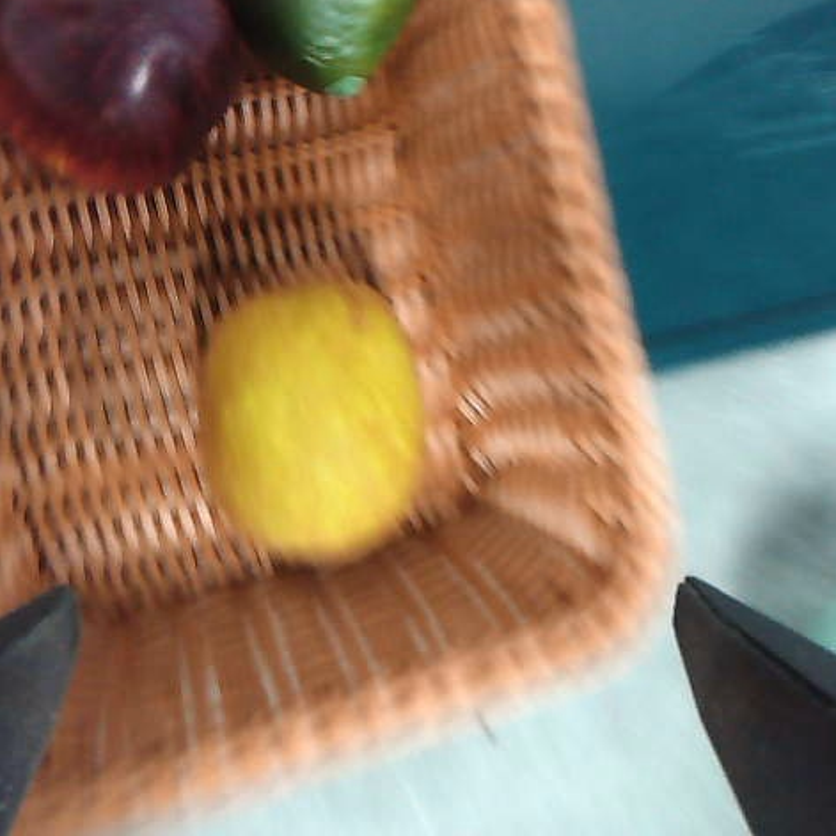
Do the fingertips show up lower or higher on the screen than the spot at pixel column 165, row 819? higher
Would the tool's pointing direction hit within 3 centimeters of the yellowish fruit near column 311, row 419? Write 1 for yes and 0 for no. 1
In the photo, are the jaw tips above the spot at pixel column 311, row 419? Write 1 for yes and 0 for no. 0
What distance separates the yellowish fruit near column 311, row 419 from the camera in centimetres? 19.1
